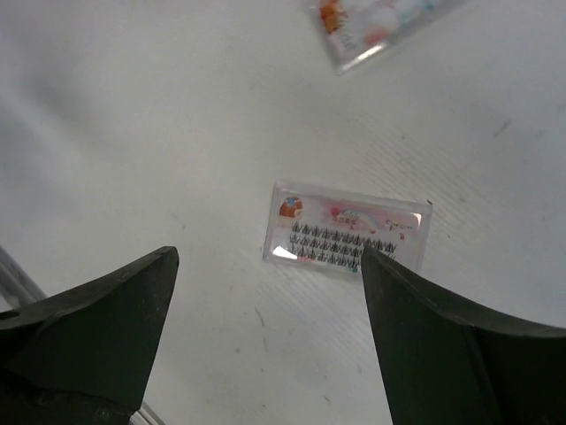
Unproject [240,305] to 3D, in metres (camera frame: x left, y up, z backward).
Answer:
(0.036, -0.073, -0.292)

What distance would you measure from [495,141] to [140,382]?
0.26 metres

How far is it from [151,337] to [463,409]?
9.8cm

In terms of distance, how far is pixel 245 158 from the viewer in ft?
0.94

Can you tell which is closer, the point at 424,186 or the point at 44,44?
the point at 424,186

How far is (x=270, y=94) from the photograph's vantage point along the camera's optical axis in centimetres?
27.8

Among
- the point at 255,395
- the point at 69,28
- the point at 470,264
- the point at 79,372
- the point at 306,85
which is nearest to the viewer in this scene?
the point at 79,372

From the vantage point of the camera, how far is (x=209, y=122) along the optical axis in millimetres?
292

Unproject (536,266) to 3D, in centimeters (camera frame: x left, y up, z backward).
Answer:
(-17.4, -3.4, -23.6)

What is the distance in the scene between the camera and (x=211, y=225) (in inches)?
11.64

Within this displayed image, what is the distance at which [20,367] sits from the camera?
2.41 inches

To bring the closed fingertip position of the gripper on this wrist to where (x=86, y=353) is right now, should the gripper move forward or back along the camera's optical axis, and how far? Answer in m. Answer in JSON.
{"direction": "back", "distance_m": 0.068}

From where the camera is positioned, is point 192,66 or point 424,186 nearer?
point 424,186

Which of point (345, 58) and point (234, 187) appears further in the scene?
point (234, 187)

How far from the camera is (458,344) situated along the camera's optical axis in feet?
0.23

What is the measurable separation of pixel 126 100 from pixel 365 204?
0.759ft

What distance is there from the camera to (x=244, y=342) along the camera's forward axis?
11.52 inches

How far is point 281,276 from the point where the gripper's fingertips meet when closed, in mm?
136

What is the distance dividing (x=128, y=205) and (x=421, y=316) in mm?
290

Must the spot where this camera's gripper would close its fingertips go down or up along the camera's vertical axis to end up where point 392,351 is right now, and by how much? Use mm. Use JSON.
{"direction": "down", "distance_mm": 26}

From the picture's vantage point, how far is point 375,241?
262mm

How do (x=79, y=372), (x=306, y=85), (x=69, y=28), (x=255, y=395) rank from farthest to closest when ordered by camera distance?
(x=69, y=28) → (x=255, y=395) → (x=306, y=85) → (x=79, y=372)

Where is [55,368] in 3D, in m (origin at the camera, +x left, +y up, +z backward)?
(0.047, -0.031, -0.070)

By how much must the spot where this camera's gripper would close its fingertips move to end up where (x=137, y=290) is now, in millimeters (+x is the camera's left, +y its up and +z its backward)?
(40, -7, 40)

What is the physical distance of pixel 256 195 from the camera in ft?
0.93

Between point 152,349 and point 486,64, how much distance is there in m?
0.27

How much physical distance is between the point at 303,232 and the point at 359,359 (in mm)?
108
